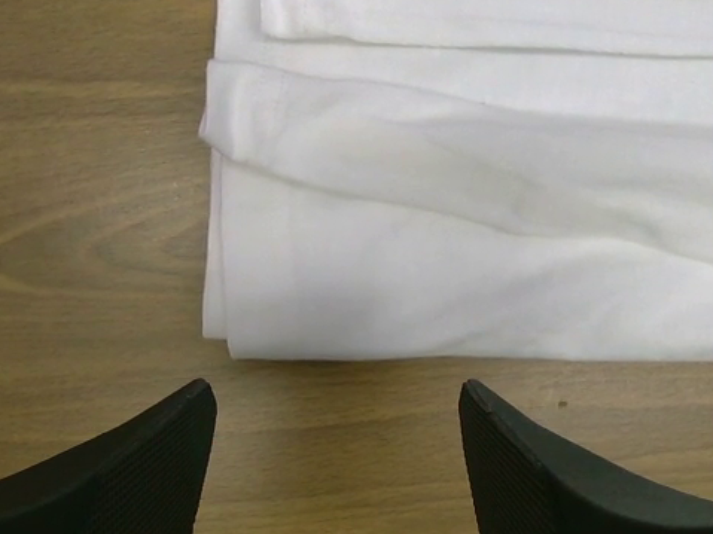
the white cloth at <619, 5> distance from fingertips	148 millimetres
